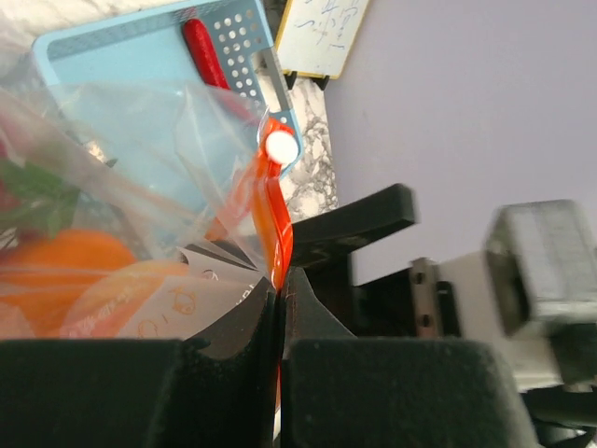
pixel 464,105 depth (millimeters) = 722
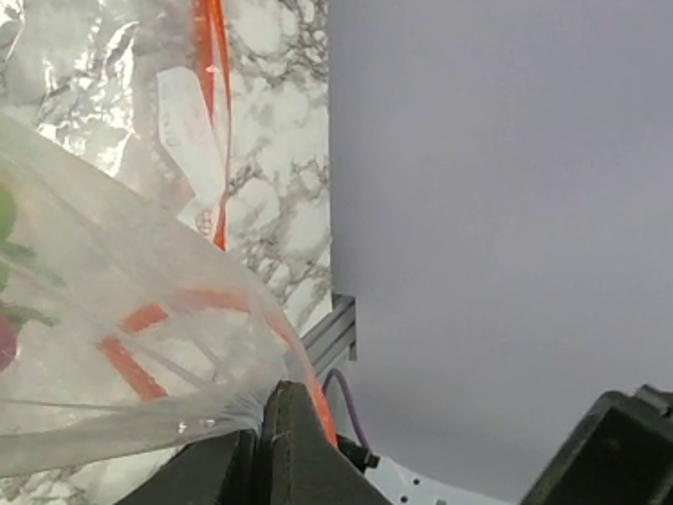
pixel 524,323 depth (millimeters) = 809
